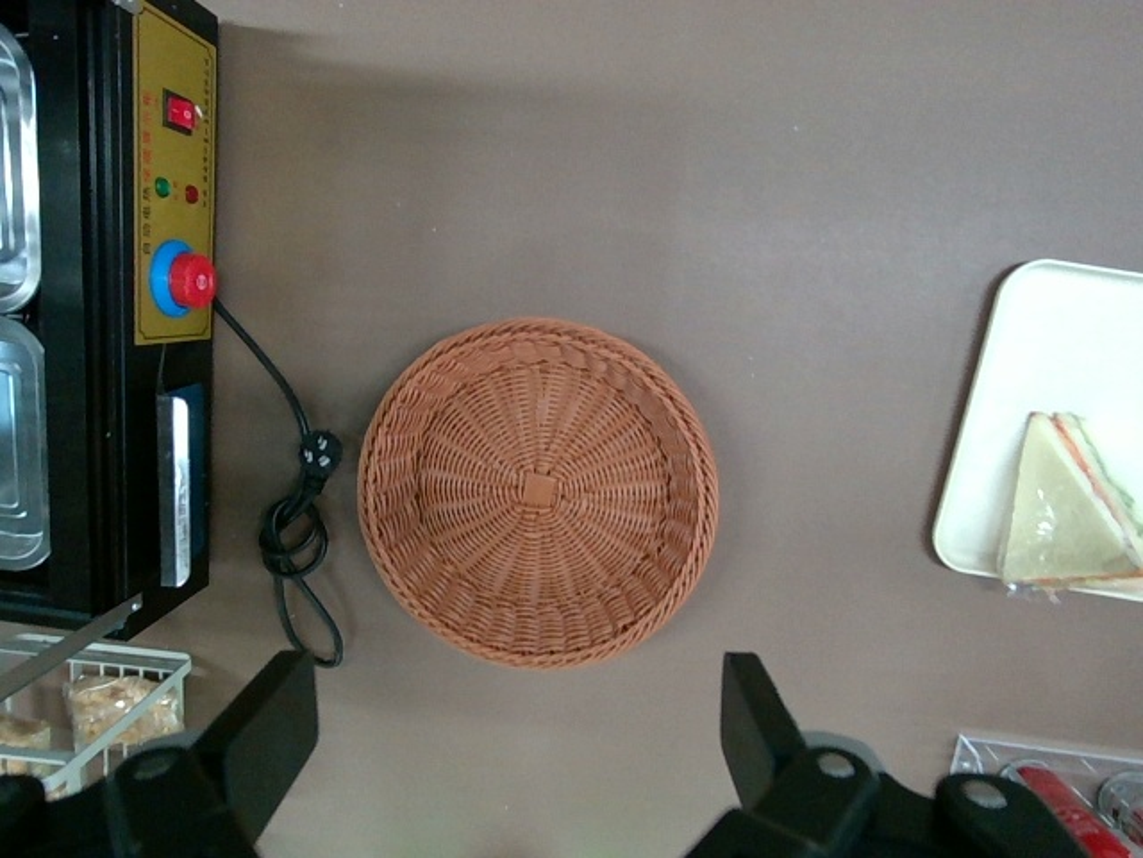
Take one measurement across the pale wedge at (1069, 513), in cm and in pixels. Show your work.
True size ≈ 14.8 cm
Edge pixels: (1069, 413), (1069, 587)
Size in pixels = 587 − 413 = 174 px
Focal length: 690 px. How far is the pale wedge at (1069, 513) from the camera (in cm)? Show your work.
Depth = focal length × true size ÷ size in pixels = 690 × 14.8 ÷ 174 = 58.7 cm
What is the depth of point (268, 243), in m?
0.589
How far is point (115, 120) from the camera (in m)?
0.446
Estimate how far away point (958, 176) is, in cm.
54.6
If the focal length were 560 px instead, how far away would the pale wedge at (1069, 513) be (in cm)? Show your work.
Depth = focal length × true size ÷ size in pixels = 560 × 14.8 ÷ 174 = 47.6 cm
